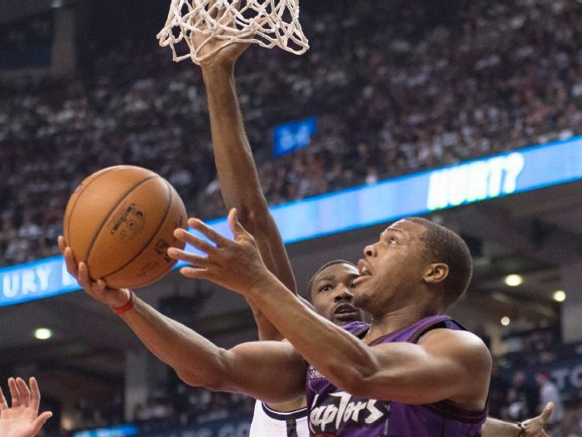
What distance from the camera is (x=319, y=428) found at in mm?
2809

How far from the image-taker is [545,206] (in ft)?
41.9

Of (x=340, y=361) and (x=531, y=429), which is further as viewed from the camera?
(x=531, y=429)

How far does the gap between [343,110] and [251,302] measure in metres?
13.6

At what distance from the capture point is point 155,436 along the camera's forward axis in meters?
14.3

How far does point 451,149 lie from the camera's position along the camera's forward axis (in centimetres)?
1298

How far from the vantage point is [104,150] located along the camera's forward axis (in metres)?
18.0

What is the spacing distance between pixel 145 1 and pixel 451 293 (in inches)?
750

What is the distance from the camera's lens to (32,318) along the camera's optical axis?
16347mm

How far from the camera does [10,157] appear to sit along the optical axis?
1885 cm

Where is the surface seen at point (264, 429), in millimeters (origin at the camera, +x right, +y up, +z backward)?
(-89, -710, -3586)

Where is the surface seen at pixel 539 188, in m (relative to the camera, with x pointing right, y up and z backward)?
(2.77, 0.33, -11.90)

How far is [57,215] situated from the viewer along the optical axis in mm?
16628

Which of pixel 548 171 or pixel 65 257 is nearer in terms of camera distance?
pixel 65 257

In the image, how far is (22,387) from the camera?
341 centimetres

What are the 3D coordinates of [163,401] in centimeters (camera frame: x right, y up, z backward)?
(-184, -264, -1539)

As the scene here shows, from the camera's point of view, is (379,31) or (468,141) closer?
(468,141)

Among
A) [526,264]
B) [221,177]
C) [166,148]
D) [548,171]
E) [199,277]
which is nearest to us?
[199,277]

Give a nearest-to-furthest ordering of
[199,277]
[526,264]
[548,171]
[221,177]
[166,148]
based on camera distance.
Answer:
[199,277], [221,177], [548,171], [526,264], [166,148]

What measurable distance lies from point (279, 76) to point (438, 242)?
15.4 metres

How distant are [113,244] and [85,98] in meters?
17.5

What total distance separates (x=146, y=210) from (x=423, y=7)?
15954 mm

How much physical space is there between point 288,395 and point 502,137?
992 cm
